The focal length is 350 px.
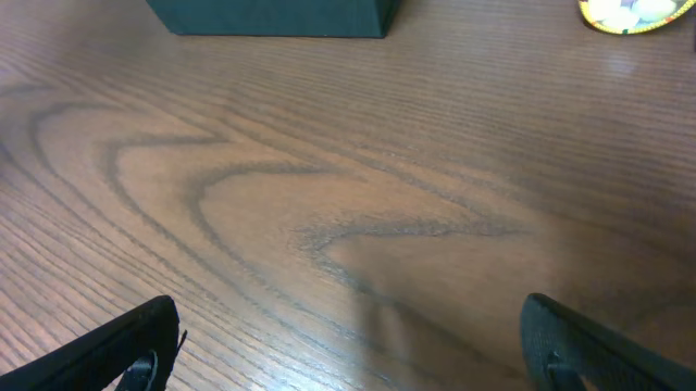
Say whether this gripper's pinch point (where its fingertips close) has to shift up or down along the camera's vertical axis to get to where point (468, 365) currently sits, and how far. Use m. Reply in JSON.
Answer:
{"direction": "down", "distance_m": 0.041}

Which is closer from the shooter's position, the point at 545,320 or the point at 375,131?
the point at 545,320

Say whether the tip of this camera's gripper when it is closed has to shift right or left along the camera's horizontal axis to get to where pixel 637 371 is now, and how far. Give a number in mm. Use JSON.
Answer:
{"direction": "right", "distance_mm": 51}

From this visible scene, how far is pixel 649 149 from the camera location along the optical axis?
0.177 metres

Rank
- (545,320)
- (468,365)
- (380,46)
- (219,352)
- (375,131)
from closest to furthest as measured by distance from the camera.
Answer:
(545,320), (468,365), (219,352), (375,131), (380,46)

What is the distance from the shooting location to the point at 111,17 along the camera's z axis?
365mm

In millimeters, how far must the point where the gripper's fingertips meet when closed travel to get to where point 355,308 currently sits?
85

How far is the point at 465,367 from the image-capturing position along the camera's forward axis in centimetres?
15.4

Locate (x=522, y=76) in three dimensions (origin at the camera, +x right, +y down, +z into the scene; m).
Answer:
(0.109, -0.072, 0.214)

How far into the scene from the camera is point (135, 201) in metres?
0.243

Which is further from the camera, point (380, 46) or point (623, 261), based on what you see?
point (380, 46)

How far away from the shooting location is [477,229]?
18.0 centimetres

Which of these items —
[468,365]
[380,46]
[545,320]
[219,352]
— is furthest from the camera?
[380,46]

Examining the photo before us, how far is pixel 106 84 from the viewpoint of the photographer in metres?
0.315

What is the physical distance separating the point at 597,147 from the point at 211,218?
22.4cm

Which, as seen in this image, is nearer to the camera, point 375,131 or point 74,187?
point 375,131

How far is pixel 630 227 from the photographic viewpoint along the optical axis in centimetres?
16.4

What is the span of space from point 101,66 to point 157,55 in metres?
0.062

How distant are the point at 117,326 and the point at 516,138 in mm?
199

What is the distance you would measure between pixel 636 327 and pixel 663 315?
1.2 cm

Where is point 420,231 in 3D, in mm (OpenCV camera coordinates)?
(40, 20, 187)

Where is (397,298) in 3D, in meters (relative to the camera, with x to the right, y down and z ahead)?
(0.026, 0.052, 0.174)

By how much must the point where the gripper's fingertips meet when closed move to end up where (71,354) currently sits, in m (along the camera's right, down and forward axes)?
(-0.050, -0.006, -0.031)

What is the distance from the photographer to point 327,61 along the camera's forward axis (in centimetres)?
26.0

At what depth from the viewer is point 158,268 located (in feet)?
0.704

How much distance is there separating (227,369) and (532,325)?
150 mm

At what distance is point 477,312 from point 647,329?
0.218 ft
